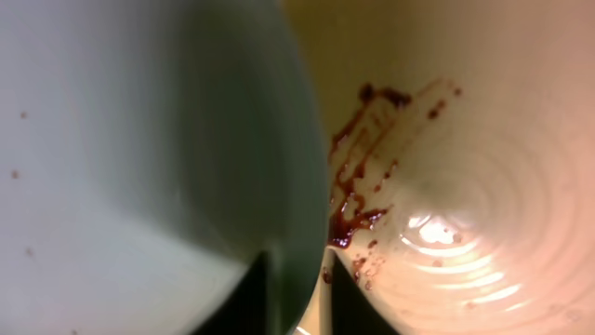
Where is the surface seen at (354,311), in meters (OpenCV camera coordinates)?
(0.012, 0.029, 0.060)

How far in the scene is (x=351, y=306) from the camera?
6.1 cm

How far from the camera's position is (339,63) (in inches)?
3.54

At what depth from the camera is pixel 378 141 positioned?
0.098 m

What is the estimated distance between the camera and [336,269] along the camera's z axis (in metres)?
0.078

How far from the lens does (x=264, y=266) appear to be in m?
0.080

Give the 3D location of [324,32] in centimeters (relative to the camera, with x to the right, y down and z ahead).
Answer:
(0.9, -3.9, 8.7)

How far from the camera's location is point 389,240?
0.110 m

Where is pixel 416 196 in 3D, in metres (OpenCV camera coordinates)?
(0.042, 0.011, 0.104)

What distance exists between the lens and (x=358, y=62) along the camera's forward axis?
0.089 metres

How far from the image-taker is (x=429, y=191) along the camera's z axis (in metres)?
0.103

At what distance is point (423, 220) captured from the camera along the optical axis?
0.350 feet
